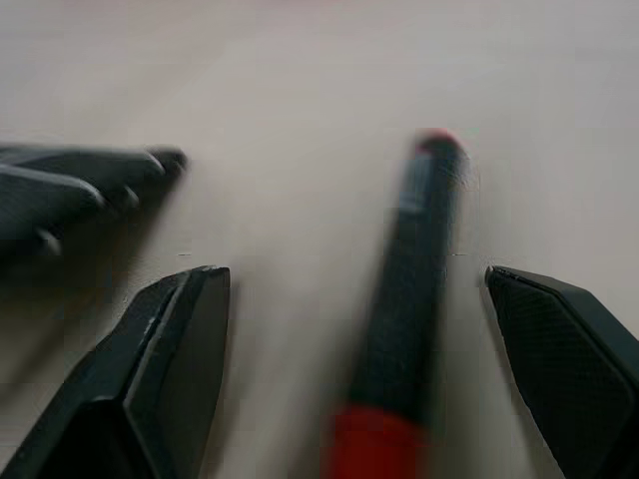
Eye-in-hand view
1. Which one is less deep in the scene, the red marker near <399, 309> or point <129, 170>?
The red marker near <399, 309>.
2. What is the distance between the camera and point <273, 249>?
111 millimetres.
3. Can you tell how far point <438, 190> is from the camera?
107 millimetres.
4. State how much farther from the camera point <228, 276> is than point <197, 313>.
20 millimetres.
